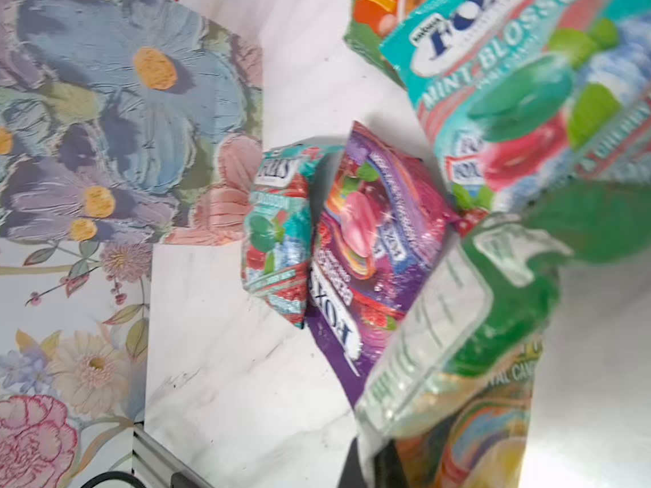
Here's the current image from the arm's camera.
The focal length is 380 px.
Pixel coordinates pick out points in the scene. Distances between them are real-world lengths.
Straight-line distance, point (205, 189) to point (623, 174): 351 mm.
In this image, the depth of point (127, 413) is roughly 735 mm.
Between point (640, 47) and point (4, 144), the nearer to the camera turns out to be point (640, 47).
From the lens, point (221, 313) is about 495 mm away.
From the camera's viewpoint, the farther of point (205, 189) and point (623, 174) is point (205, 189).
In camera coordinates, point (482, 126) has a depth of 187 mm.
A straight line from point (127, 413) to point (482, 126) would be 776 mm long.
